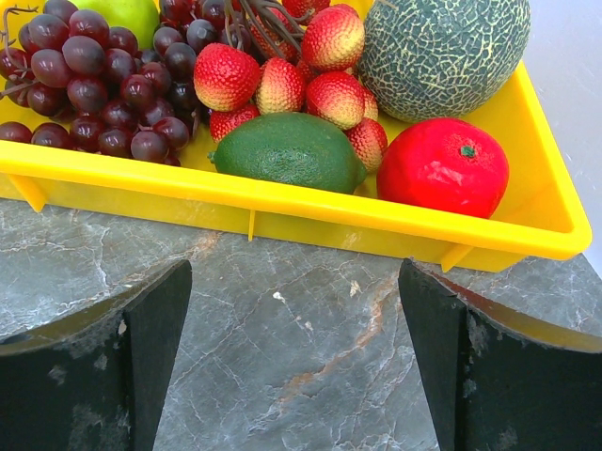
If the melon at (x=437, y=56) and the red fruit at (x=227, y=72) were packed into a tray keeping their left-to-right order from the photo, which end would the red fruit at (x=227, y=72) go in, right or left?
Left
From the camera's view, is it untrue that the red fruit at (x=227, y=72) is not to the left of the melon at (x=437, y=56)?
Yes
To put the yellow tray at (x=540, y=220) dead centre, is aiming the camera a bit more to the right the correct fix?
Yes
